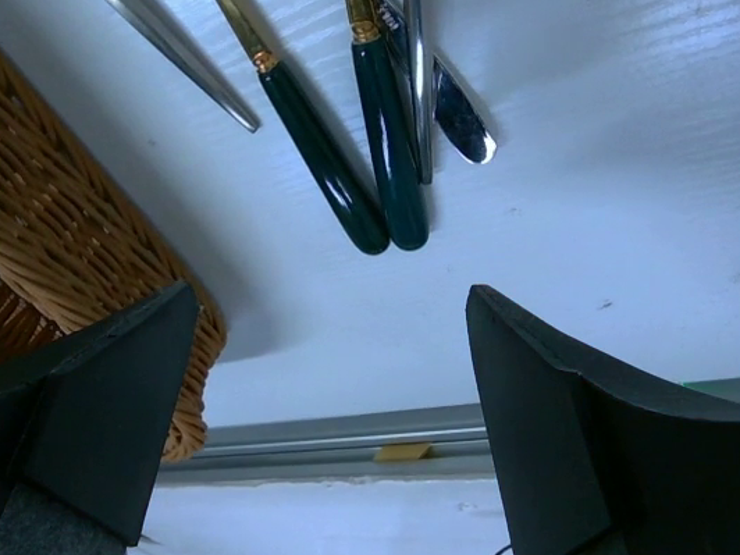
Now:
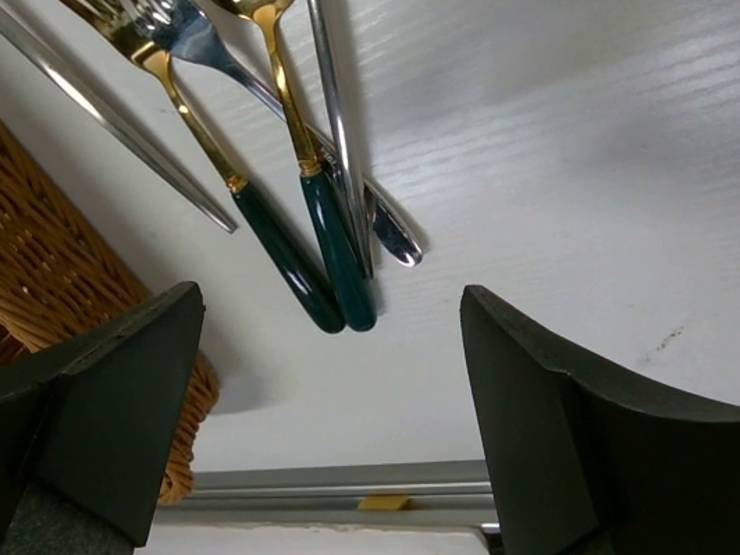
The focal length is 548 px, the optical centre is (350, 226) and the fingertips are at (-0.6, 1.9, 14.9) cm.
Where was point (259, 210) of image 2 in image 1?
[292, 98]
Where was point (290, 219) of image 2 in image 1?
[331, 110]
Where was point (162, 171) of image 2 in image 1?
[170, 53]
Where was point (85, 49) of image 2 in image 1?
out of view
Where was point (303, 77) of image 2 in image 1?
out of view
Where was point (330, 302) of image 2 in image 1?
[374, 215]
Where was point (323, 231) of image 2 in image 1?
[375, 122]
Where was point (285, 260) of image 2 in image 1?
[322, 163]
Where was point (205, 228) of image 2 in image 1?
[219, 128]
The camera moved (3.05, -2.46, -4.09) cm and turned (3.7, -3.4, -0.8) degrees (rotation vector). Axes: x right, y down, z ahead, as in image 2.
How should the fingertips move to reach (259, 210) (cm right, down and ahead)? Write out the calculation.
In image 1: (292, 98)
Lens distortion: small
Without the rotation = (292, 98) rotated by (-3.7, 3.4, 0.8) degrees = (327, 135)
Shift in y = 135 − 210 = -75 px
Pixels from centre = 135 − 226 = -91 px
Depth = (focal length × move down − pixels from centre × move ahead) / shift = (548 × (-2.46) − (-91) × (-4.09)) / (-75) = (-1348.08 − 372.19) / (-75) = -1720.27 / (-75) = 22.9 cm
Right of the camera = (x − centre x) × depth / focal length = (259 − 350) × 22.9 / 548 = -3.8 cm
Down from the camera = (y − centre y) × depth / focal length = (210 − 226) × 22.9 / 548 = -0.7 cm
From the fingertips = (right, down, depth) − fingertips = (-3.8, -0.7, 22.9) − (-0.6, 1.9, 14.9) = (-3.2, -2.6, 8.0) cm
Would closing now pinch that exact spot? no
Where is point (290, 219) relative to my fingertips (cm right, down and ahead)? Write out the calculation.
In image 1: (331, 110)
Lens distortion: small
Without the rotation = (331, 110) rotated by (-3.7, 3.4, 0.8) degrees = (365, 147)
Shift in x = 365 − 290 = 75 px
Pixels from centre = 365 − 350 = 15 px
Depth = (focal length × move right − pixels from centre × move ahead) / shift = (548 × 3.05 − 15 × (-4.09)) / 75 = (1671.4 − (-61.35)) / 75 = 1732.75 / 75 = 23.1 cm
Right of the camera = (x − centre x) × depth / focal length = (290 − 350) × 23.1 / 548 = -2.5 cm
Down from the camera = (y − centre y) × depth / focal length = (219 − 226) × 23.1 / 548 = -0.3 cm
From the fingertips = (right, down, depth) − fingertips = (-2.5, -0.3, 23.1) − (-0.6, 1.9, 14.9) = (-1.9, -2.2, 8.2) cm
Would closing now pinch that exact spot? no
